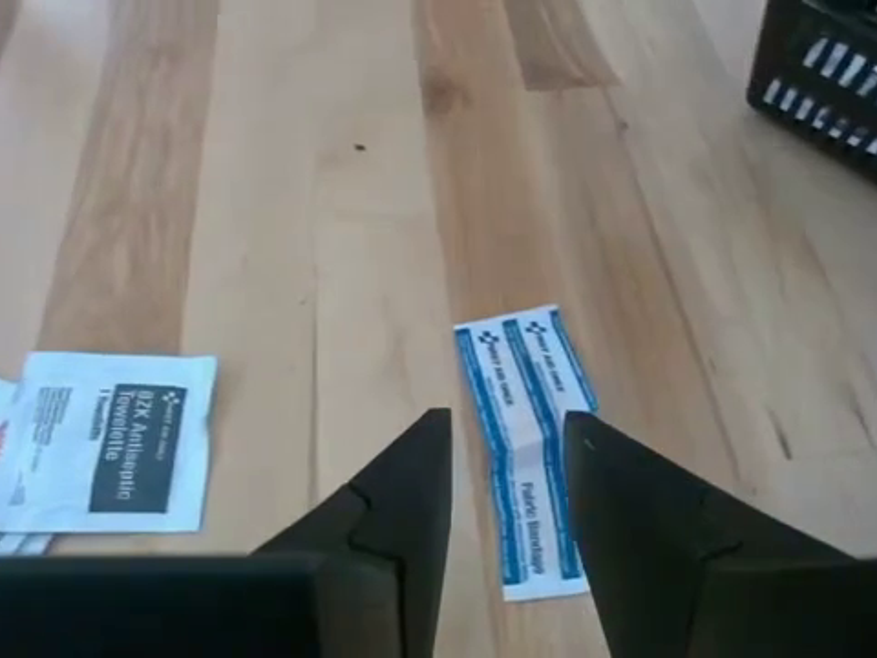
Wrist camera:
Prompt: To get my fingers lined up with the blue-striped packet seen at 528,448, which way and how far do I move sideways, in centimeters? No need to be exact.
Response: right: 1

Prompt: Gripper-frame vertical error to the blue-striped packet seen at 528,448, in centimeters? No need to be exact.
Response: down: 4

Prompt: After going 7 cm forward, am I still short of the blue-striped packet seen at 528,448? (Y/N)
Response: N

